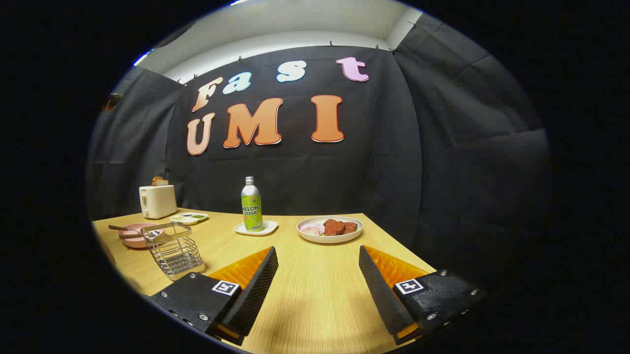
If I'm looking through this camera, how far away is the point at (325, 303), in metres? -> 0.160 m
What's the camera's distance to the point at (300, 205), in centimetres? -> 81.0 cm
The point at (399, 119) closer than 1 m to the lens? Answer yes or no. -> yes
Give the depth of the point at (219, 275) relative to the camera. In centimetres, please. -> 7.9 cm
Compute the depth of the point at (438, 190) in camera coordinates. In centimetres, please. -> 61.9 cm
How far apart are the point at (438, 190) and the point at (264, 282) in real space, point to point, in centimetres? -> 80.6 cm
